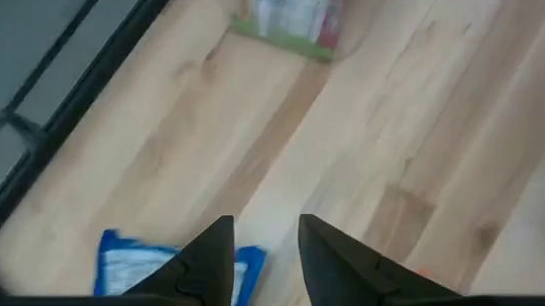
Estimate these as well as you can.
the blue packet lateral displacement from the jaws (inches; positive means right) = -4.0
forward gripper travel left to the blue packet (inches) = 5.1
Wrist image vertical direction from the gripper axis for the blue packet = down
